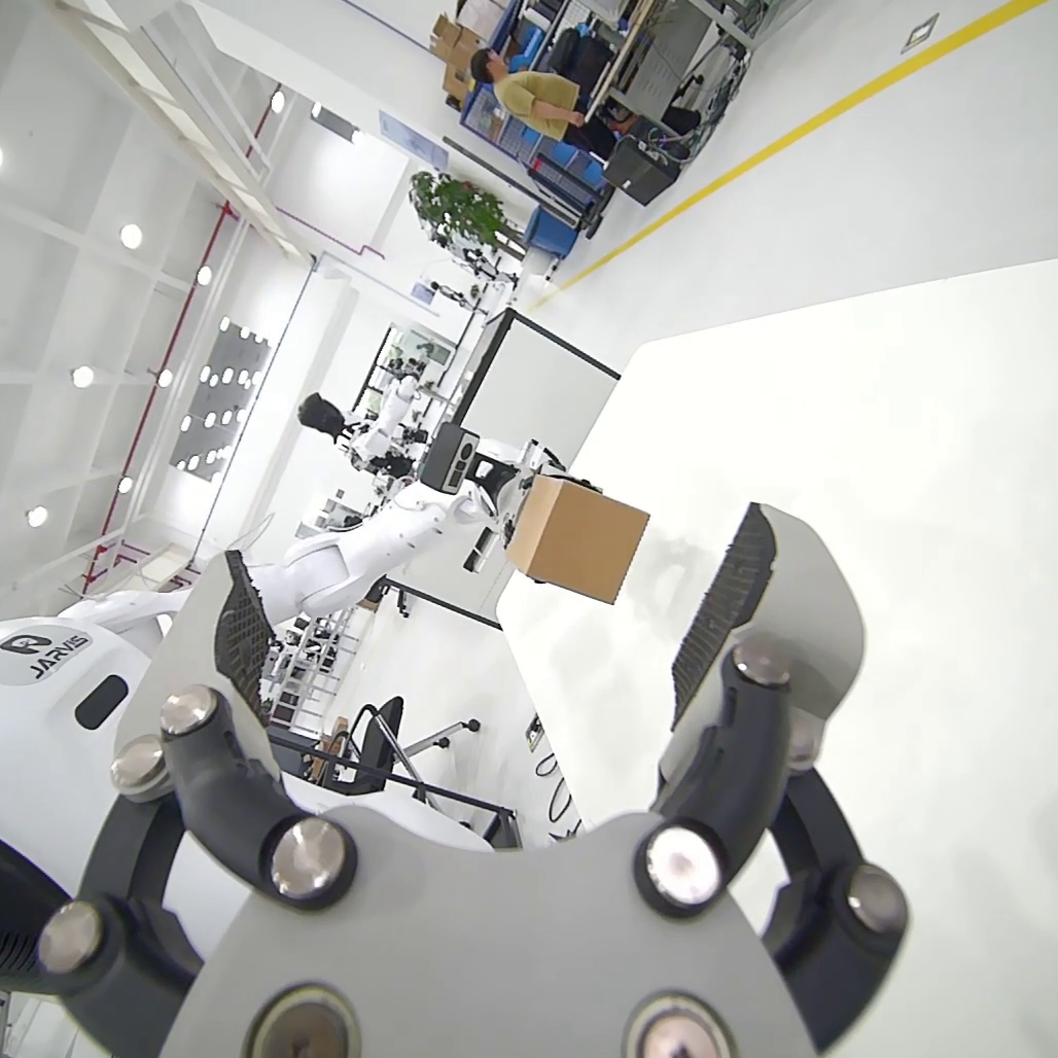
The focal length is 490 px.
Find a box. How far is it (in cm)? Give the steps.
Position in the image: (574, 537)
Edges: (556, 585), (594, 491)
Apparent span = sqrt((594 - 556)^2 + (585 - 491)^2) = 101 px
True span ≈ 8.1 cm
Depth = focal length * true span / apparent span = 490 * 8.1 / 101 = 39.3 cm
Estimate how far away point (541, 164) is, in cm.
464.8
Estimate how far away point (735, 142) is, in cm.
282.7
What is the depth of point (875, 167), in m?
1.57
